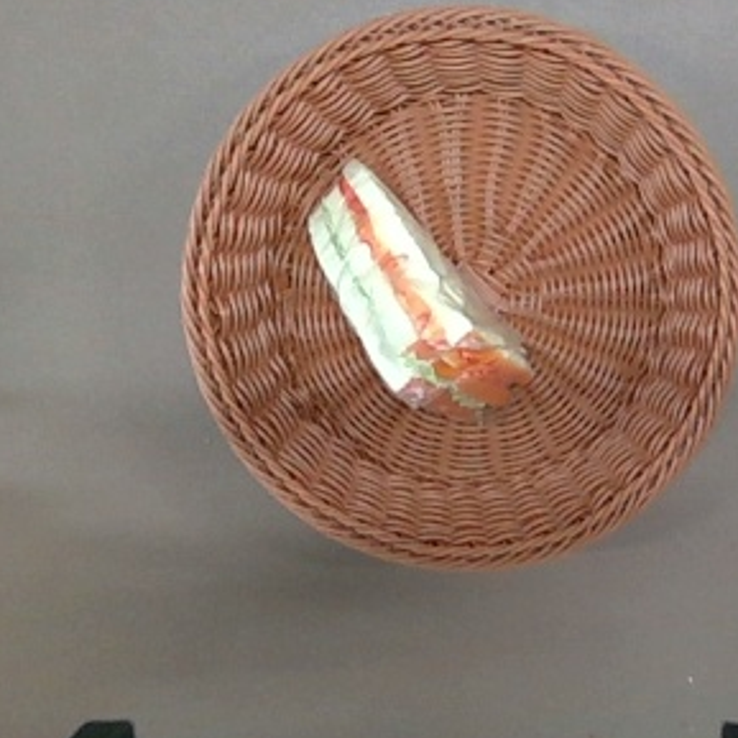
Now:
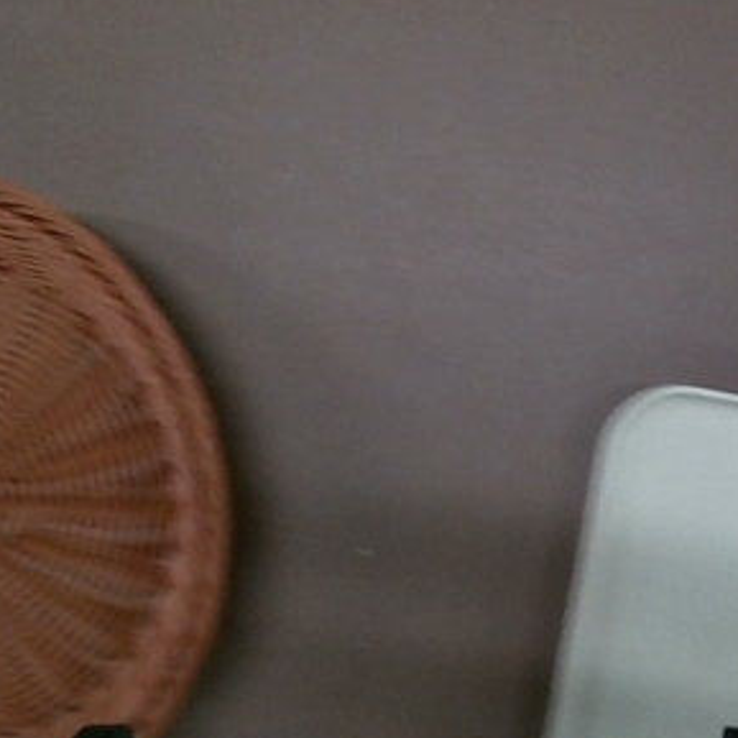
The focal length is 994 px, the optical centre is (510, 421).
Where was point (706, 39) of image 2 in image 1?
out of view
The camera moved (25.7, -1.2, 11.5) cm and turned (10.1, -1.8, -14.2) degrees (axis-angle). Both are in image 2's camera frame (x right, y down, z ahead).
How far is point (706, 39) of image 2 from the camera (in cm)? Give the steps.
In image 1: out of view, so can't triangulate
Depth by eye ~ 42.7 cm
